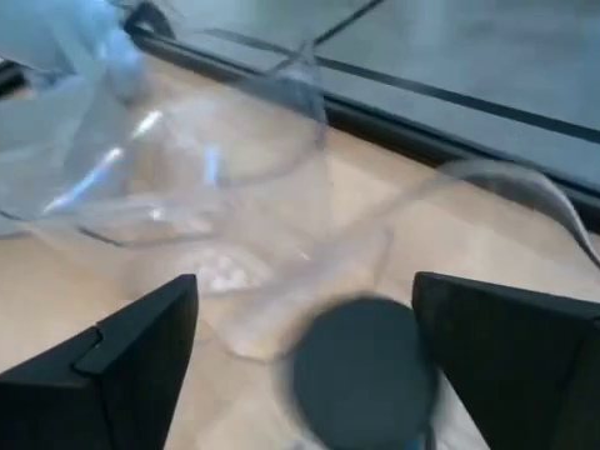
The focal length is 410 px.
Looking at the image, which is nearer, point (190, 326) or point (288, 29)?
point (190, 326)

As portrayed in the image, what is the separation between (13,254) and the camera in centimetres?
31.4

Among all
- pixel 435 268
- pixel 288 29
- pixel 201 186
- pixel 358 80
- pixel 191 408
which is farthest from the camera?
pixel 288 29

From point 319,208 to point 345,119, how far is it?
93 mm

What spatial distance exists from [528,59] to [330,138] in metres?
1.930

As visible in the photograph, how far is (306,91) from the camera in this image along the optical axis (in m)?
0.382

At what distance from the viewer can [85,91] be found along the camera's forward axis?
369 millimetres

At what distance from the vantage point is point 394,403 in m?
0.110

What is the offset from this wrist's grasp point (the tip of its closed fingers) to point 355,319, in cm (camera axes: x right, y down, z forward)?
(1.4, 1.1, 1.7)

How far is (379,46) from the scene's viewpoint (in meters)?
2.161

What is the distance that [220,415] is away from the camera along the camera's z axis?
0.211 m

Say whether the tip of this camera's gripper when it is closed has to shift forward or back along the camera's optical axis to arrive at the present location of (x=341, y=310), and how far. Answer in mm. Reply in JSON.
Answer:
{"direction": "forward", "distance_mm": 20}

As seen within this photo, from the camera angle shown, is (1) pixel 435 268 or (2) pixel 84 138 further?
(2) pixel 84 138

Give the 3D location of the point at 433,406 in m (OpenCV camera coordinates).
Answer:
(0.034, 0.047, 0.108)

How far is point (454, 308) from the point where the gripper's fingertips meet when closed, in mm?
36

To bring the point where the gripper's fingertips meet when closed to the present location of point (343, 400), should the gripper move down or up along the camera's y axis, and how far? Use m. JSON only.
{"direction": "down", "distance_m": 0.029}

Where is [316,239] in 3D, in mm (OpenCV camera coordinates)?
(11, 10, 280)

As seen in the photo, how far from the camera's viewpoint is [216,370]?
0.228m

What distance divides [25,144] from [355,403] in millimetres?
442

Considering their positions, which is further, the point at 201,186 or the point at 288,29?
the point at 288,29

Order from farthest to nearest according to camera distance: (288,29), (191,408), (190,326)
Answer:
(288,29) → (191,408) → (190,326)

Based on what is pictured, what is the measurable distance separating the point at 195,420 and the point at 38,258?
19.5cm

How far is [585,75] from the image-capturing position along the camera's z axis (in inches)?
68.17

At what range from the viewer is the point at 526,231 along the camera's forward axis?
260mm

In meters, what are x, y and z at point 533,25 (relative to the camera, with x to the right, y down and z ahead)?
(1.135, -0.975, 2.056)

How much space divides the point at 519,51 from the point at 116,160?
2.091 meters

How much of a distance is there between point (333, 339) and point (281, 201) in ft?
0.636
